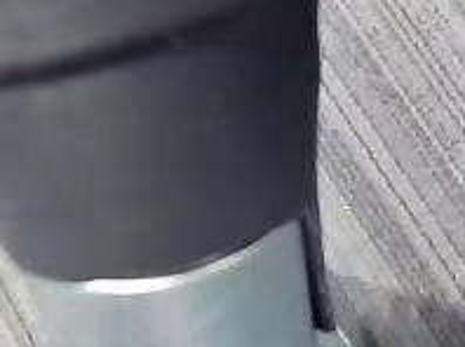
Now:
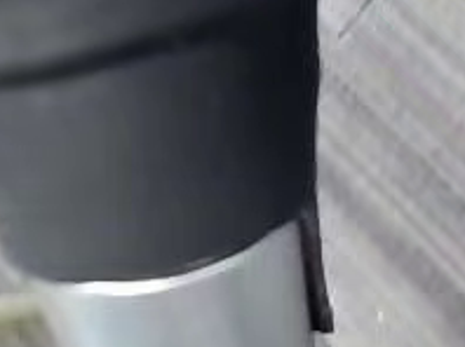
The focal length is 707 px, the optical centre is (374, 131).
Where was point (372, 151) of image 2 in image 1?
hidden
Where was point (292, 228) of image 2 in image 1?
on the gripper
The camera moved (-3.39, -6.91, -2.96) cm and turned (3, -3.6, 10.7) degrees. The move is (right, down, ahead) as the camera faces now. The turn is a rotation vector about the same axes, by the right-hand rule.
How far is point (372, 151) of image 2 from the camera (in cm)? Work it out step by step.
In image 1: hidden, so can't triangulate
Depth ≈ 62.8 cm
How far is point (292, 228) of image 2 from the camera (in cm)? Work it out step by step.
In image 1: it moves with the camera, so can't triangulate
Depth ≈ 6.5 cm
